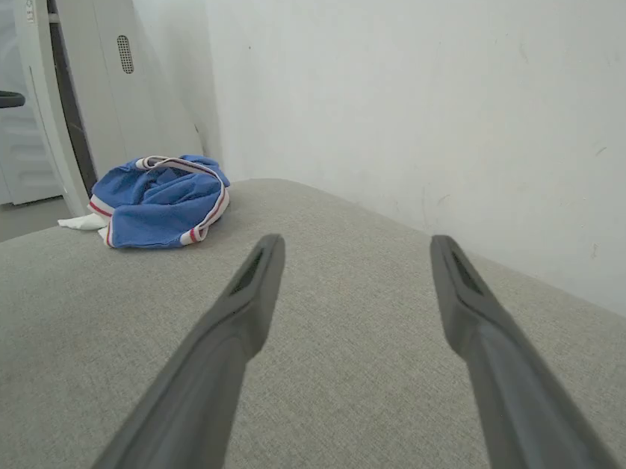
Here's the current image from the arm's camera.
Could you tell me how long the blue garment at <160, 195> is in the real world? Reply in plain English.
Maybe 158 millimeters.
distance from camera to the white appliance at <84, 64>? Reply in plain English.
The depth is 803 millimeters.
need distance the blue garment at <160, 195> to the white appliance at <84, 64>
Reply in plain English.
My estimate is 638 millimeters.
